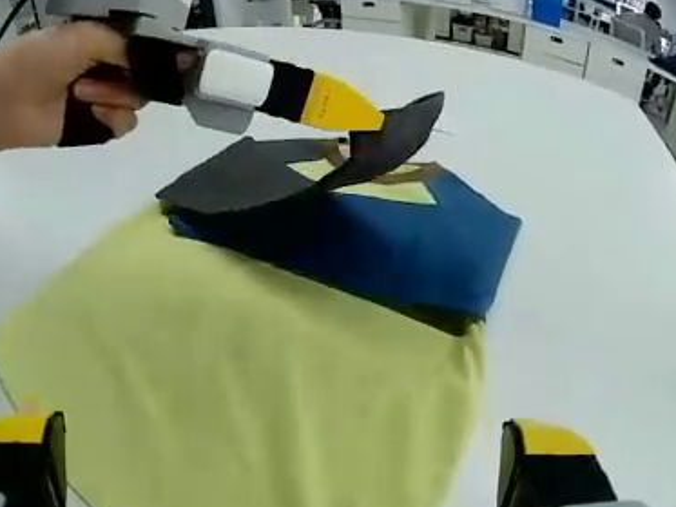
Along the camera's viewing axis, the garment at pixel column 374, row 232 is 13.0 in out.
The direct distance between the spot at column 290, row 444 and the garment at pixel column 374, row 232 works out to 7.5 in.
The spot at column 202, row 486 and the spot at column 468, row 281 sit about 9.0 in from each other.
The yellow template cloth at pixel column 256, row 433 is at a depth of 8.0 in.
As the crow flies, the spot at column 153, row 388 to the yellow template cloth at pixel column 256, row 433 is 3.0 in.
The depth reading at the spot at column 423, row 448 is 7.8 in.
